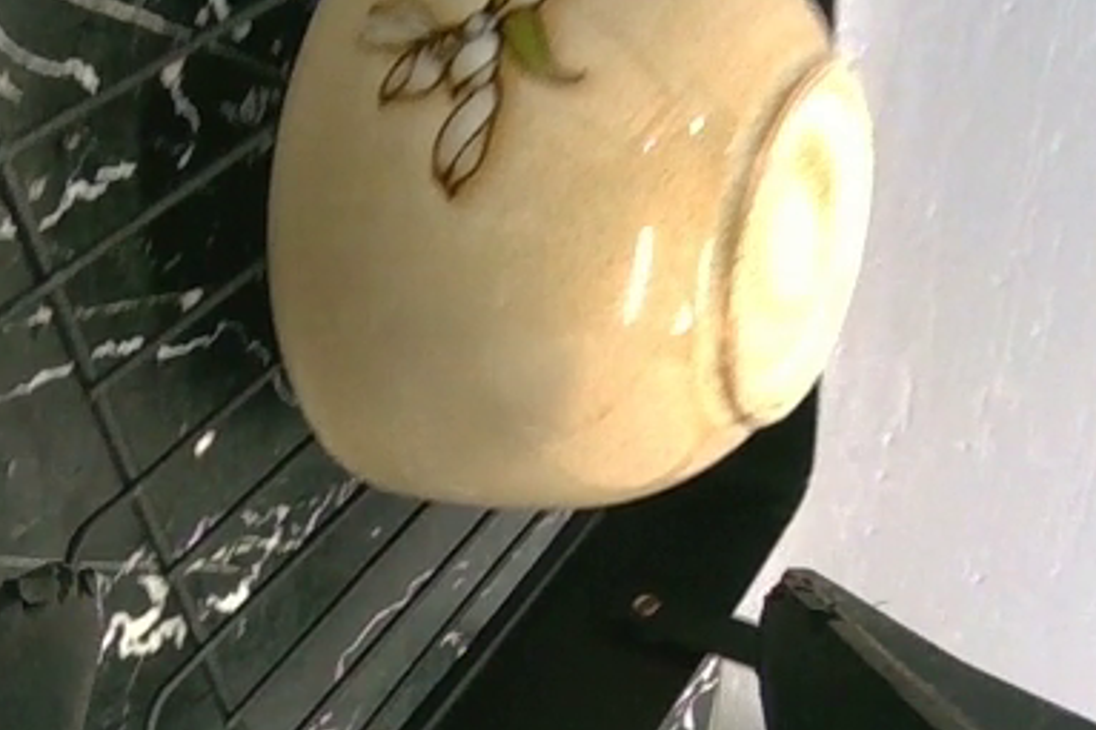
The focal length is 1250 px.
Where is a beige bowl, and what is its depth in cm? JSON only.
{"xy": [568, 173], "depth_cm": 17.4}
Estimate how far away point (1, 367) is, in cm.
18.6
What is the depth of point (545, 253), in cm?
17.7
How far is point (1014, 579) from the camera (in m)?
0.479
